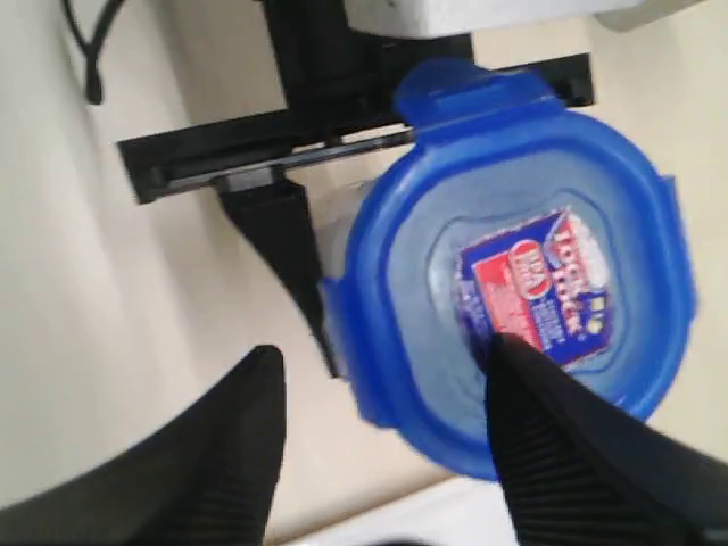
what's the gap in depth from pixel 48,348 to pixel 446,496
[inches] -> 3.2 inches
What is the true 3D distance from the lid seen at 519,263 to pixel 633,299 (inches)? -> 1.4 inches
Could you estimate how far the lid seen at 519,263 is from the camera (inches)? -> 4.9 inches
What's the distance from my viewpoint to pixel 507,311 (inches)? -> 4.8 inches
From this vantage point, how far off is pixel 99,42 (inches)? -> 9.6 inches
